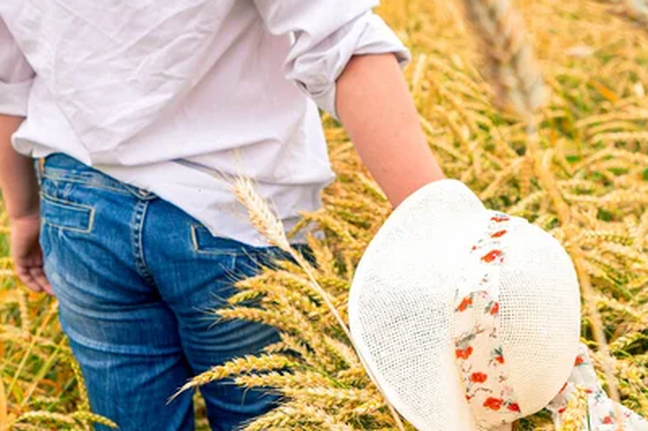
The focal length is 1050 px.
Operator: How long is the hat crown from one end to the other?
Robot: 7.9 inches
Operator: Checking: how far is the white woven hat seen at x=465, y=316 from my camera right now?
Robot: 41.0 inches
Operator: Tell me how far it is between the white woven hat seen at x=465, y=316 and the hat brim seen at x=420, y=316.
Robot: 1.9 inches
